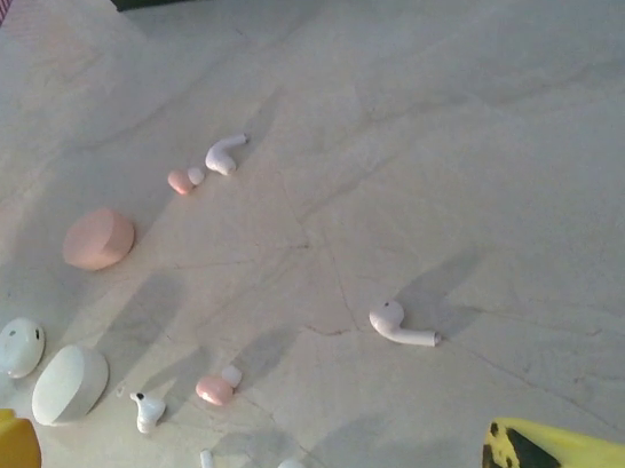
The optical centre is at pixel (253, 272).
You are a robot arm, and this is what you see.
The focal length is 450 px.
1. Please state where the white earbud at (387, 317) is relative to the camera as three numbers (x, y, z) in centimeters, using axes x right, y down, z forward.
(6.3, 2.1, 21.0)
